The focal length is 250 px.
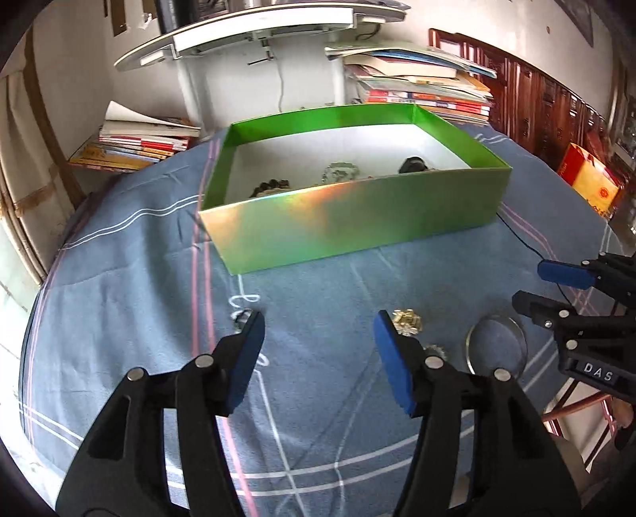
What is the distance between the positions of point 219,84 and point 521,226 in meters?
0.659

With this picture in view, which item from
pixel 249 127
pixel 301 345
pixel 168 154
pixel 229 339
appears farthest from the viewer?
pixel 168 154

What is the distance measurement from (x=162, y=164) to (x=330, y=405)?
49.3 cm

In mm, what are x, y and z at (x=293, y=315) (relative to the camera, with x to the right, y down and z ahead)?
(-18, 47, 178)

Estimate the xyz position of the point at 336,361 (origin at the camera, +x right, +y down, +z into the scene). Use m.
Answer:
(0.013, 0.073, 0.151)

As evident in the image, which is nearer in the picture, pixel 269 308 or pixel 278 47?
pixel 269 308

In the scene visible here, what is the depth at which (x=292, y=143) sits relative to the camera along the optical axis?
31.9cm

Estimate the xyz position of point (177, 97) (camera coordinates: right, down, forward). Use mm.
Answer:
(-341, -377, 434)

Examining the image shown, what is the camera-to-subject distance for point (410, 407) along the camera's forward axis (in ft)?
0.203

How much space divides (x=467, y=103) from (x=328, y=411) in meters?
0.598

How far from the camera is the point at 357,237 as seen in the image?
197mm

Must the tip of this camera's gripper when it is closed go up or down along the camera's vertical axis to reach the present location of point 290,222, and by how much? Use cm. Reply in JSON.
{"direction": "up", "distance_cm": 5.6}

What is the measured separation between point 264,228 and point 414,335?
13.2cm

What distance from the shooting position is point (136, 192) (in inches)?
13.59

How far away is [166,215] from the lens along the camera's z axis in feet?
0.929

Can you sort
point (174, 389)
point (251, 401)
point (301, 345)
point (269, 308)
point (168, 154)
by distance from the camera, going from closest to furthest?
point (174, 389), point (251, 401), point (301, 345), point (269, 308), point (168, 154)

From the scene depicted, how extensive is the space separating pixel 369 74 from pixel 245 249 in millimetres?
412

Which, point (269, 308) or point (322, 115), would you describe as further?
point (322, 115)

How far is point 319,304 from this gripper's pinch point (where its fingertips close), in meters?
0.052

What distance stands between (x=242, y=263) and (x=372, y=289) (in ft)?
0.351

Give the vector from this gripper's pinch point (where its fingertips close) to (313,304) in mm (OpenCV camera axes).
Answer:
(-3, 5, 52)

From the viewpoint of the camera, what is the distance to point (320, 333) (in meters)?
0.166

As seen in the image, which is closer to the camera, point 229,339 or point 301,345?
point 229,339

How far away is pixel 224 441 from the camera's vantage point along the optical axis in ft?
0.373

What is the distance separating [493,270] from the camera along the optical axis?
0.184 metres

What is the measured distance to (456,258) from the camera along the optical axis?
0.649 ft

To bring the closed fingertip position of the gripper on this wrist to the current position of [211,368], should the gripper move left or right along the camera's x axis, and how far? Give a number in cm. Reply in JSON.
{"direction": "left", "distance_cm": 3.5}
